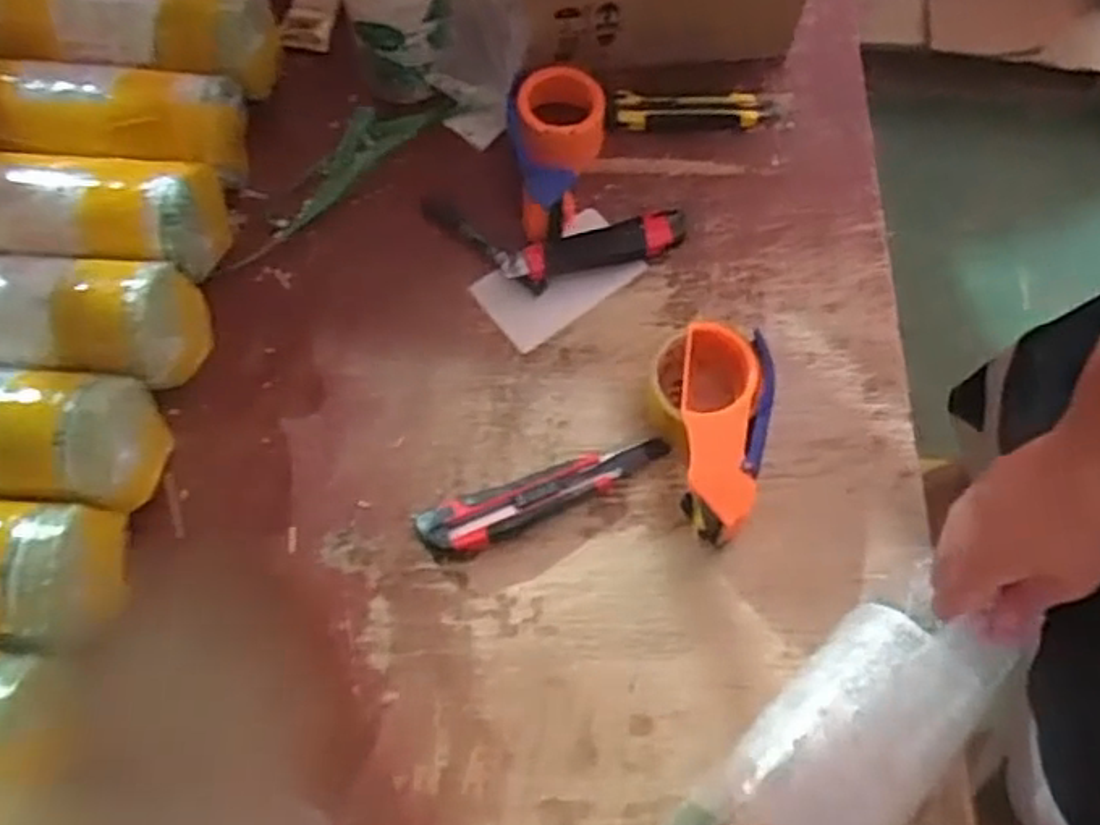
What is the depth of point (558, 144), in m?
0.744
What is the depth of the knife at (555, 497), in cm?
66.6
